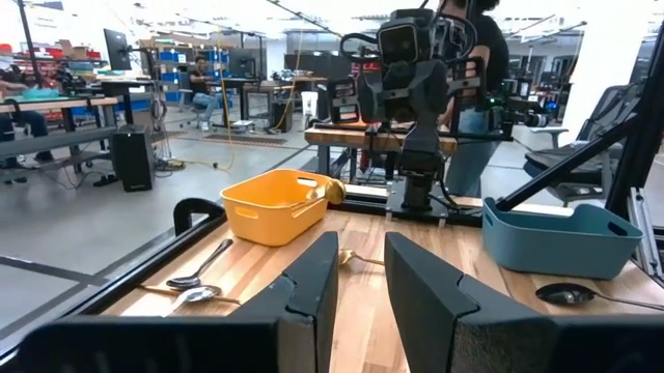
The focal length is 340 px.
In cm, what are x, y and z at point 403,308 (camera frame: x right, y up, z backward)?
(1.8, -3.0, -8.6)

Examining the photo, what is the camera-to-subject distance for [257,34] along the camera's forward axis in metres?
5.13

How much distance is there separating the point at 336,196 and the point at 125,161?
3240 mm

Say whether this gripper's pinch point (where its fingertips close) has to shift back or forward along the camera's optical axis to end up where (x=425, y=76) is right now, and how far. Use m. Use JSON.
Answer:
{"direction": "forward", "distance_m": 0.262}

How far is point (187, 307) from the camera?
0.42 metres

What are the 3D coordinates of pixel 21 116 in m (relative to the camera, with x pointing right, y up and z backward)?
(-2.733, 0.635, -2.905)

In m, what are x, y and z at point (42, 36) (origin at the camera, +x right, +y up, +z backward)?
(-3.563, 1.861, -4.060)

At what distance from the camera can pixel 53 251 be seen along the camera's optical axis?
218.1cm

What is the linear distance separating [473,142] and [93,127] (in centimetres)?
404.9

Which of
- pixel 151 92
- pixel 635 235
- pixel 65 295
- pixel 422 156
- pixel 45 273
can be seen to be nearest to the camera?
pixel 635 235

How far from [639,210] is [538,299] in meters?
0.29

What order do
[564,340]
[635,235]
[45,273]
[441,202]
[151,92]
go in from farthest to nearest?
[151,92] → [45,273] → [441,202] → [635,235] → [564,340]

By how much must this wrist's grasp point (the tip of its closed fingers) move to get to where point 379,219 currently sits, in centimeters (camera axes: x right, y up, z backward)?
(8.5, -4.4, -60.1)

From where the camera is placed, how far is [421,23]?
1.421 ft

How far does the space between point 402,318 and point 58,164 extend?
4.36 metres

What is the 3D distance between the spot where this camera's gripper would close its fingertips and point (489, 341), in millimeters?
62

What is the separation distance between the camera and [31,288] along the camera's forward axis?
1.82 meters

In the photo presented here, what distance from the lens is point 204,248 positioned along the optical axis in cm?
56.5

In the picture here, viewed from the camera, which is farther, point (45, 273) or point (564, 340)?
point (45, 273)

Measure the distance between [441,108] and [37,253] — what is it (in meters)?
2.75

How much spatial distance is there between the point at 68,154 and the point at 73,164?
1.183 feet

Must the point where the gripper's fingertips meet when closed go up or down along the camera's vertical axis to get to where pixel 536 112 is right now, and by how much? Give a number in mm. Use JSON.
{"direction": "up", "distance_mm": 387}

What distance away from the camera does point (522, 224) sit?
24.93 inches

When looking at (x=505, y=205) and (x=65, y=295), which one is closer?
(x=505, y=205)

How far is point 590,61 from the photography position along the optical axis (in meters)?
3.92

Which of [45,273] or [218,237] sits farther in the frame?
[45,273]

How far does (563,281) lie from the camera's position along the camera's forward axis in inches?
19.85
